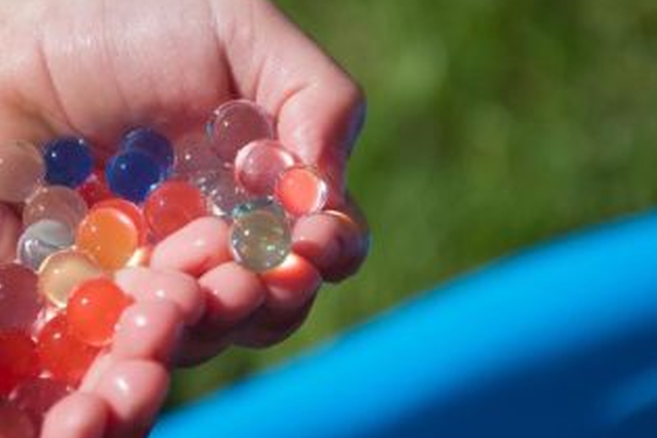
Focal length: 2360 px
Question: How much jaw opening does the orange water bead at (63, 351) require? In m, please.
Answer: around 0.014m

